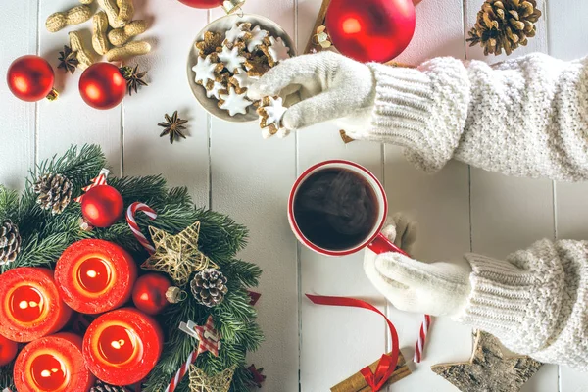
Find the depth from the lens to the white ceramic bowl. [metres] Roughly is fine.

Estimated at 0.81 m.

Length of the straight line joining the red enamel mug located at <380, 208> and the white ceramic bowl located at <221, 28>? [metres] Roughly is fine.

About 0.24 m.

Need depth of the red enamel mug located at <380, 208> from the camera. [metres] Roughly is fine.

Close to 0.76 m.

